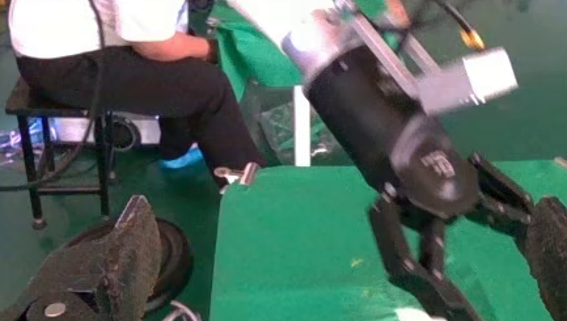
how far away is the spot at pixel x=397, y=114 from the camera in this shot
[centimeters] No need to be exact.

It's about 38 centimeters away.

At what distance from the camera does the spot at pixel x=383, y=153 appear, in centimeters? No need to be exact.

That's 38 centimeters.

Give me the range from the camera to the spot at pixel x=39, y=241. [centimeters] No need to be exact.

That's 200 centimeters.

